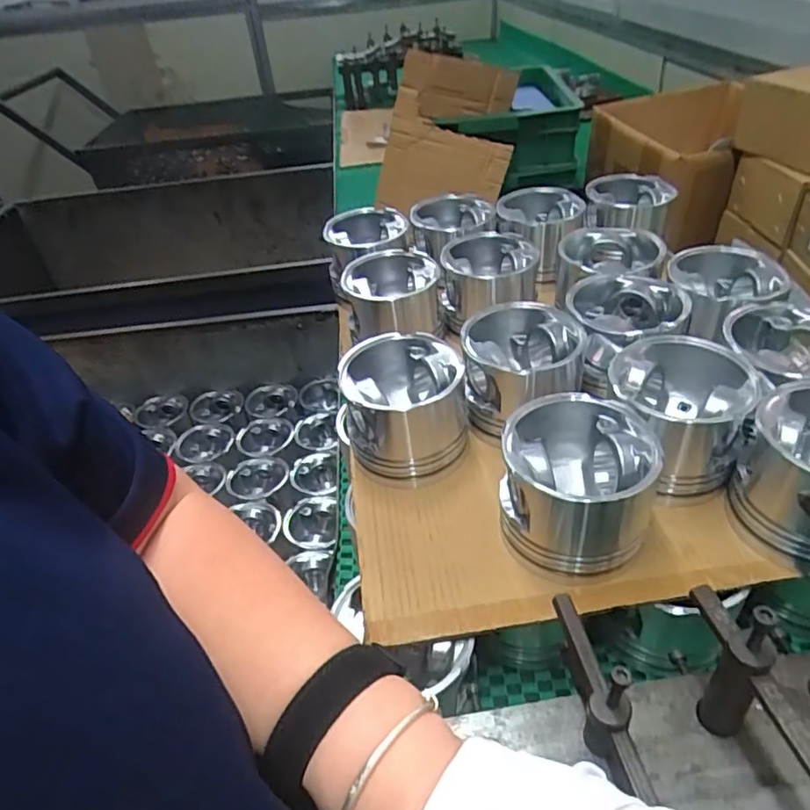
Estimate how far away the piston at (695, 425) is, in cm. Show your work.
Endpoints: (685, 335), (685, 496)
True size ≈ 13.7 cm
Size in the image = 496 - 335 = 161 px
Focal length ≈ 580 px
Distance = focal length * true size / size in the image = 580 * 13.7 / 161 = 49.4 cm
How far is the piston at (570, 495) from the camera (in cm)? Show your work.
Endpoints: (580, 392), (580, 576)
True size ≈ 14.2 cm
Size in the image = 576 - 392 = 184 px
Distance = focal length * true size / size in the image = 580 * 14.2 / 184 = 44.8 cm
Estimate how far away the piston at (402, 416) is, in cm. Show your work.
Endpoints: (400, 333), (400, 481)
True size ≈ 13.9 cm
Size in the image = 481 - 333 = 148 px
Distance = focal length * true size / size in the image = 580 * 13.9 / 148 = 54.5 cm
